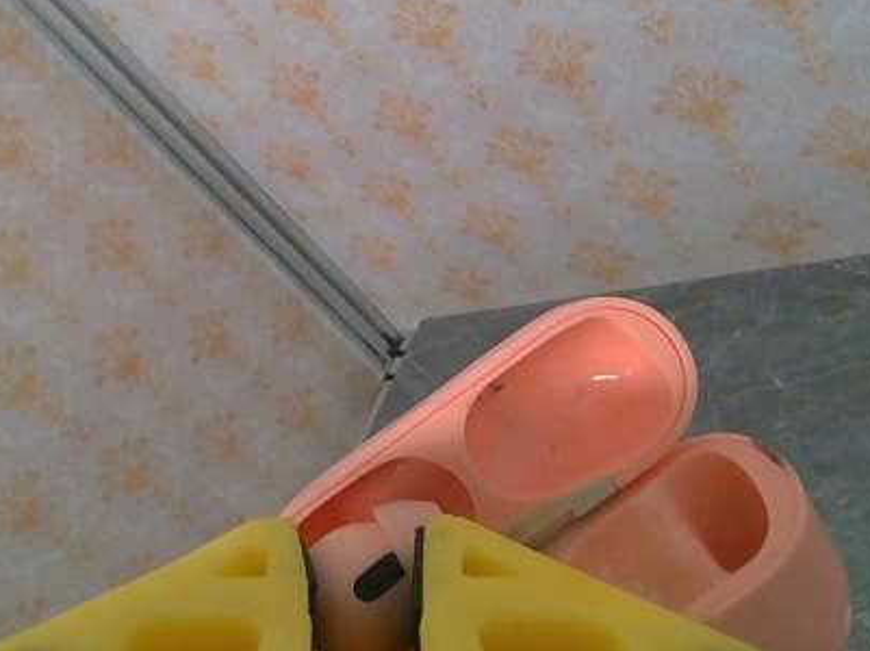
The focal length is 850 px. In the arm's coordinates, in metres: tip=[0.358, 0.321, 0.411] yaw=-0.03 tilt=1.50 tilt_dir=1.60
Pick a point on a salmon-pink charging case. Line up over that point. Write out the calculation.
Salmon-pink charging case: pixel (547, 443)
Spot straight below the gripper: (374, 565)
Error right in the image ~ 0.020 m
Error up in the image ~ 0.017 m
Image right, in the arm's axes = (cos(yaw), sin(yaw)) = (cos(-0.03), sin(-0.03)) = (1.000, -0.030)
Image up, in the arm's axes = (-sin(yaw), cos(yaw)) = (0.030, 1.000)
Move = error right * image right + error up * image up = 0.020 * (1.000, -0.030) + 0.017 * (0.030, 1.000) = (0.021, 0.016) m
Target = tip + move = (0.358, 0.321) + (0.021, 0.016) = (0.379, 0.337) m
Length of the move = sqrt(0.021**2 + 0.016**2) = 0.026 m
Lined up to begin with (within 0.02 m)? 0.026 >= 0.02, so no
